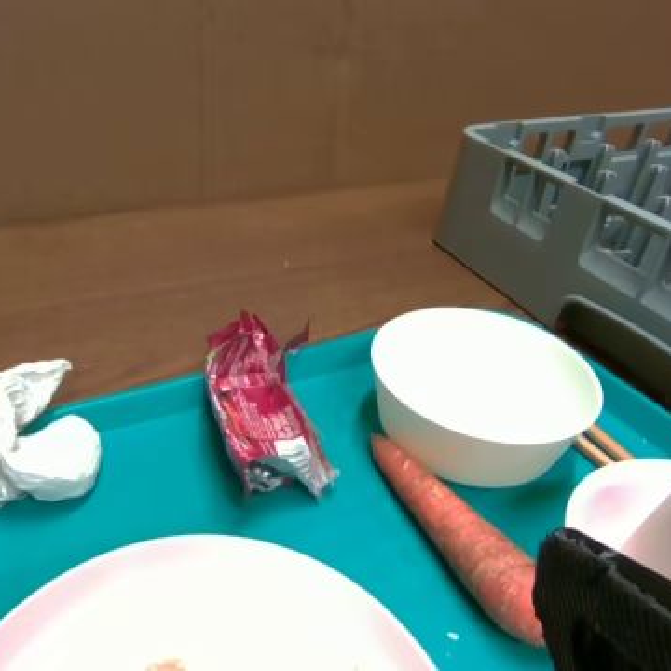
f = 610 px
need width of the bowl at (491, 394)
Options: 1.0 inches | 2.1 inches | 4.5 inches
4.5 inches

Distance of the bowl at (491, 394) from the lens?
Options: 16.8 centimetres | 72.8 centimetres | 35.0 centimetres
35.0 centimetres

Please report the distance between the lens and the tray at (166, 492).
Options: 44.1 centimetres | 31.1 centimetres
31.1 centimetres

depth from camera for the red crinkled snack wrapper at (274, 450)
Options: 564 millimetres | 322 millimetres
322 millimetres

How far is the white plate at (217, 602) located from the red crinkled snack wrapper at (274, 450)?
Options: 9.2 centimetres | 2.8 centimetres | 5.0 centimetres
9.2 centimetres

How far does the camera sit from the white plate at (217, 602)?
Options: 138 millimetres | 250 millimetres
250 millimetres

